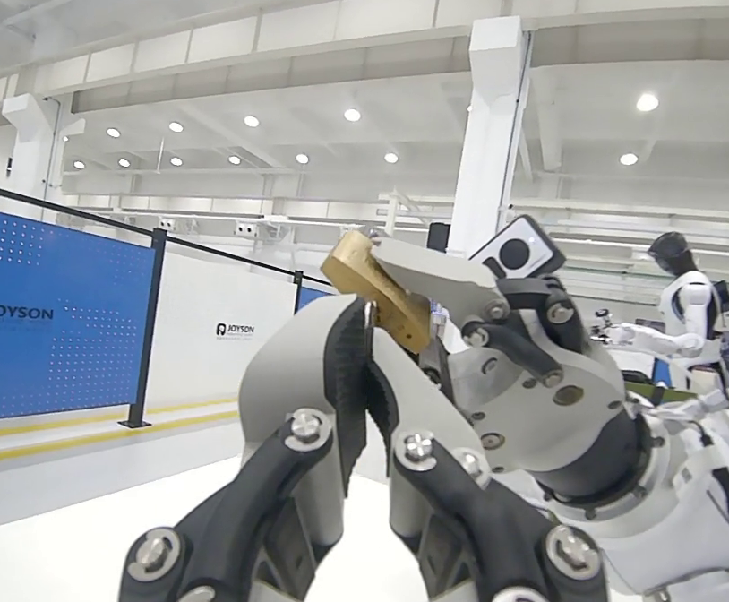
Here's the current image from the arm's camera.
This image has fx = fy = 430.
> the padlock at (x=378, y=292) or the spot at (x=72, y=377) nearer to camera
The padlock at (x=378, y=292)
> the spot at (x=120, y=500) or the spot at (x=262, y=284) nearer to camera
The spot at (x=120, y=500)
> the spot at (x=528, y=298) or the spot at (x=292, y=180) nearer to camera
The spot at (x=528, y=298)
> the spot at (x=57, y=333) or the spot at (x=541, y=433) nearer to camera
The spot at (x=541, y=433)
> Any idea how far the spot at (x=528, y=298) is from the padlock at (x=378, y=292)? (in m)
0.06 meters
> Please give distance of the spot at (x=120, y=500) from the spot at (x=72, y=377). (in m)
2.07 meters
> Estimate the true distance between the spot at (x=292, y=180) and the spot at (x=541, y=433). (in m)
7.12 meters
